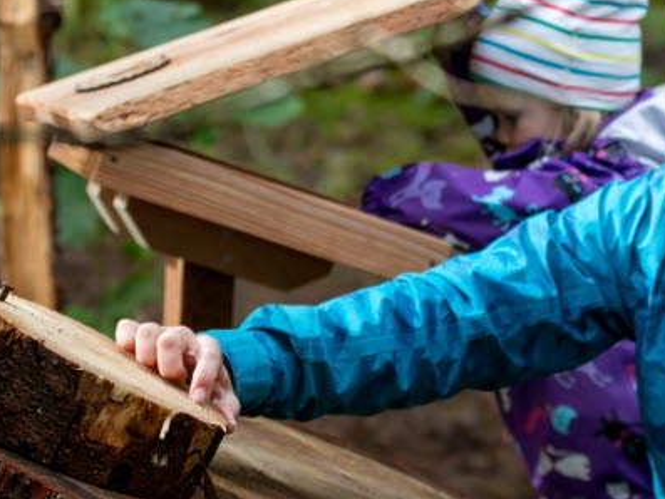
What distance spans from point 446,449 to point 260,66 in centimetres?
238

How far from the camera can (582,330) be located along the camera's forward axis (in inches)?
97.1

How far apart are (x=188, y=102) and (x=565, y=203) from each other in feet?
2.64

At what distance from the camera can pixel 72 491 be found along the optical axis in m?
1.89

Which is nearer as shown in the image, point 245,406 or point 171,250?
point 245,406

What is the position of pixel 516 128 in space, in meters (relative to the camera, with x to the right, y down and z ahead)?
(0.40, -0.26, 3.15)

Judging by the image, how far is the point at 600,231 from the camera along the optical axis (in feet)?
8.07

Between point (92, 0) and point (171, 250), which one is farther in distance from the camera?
point (92, 0)

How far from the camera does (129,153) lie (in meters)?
2.56

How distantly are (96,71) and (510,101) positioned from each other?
0.90 m

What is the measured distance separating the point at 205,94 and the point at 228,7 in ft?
15.6

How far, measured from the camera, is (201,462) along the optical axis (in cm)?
202

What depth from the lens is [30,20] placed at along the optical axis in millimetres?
3892

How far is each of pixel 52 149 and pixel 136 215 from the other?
0.77 feet

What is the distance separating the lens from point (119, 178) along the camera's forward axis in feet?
8.48

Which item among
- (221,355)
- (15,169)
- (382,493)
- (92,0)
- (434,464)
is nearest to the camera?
(221,355)

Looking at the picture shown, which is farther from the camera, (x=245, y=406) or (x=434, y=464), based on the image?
(x=434, y=464)

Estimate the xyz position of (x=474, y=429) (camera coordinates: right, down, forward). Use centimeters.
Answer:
(47, 59, 482)

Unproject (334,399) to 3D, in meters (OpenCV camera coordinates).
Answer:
(0.00, 0.23, 2.27)

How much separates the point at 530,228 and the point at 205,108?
24.6 inches

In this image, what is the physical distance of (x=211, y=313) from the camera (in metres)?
2.96

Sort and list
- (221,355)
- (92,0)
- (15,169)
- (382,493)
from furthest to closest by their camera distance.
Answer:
(92,0), (15,169), (382,493), (221,355)

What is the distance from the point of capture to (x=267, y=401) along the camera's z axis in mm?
2191
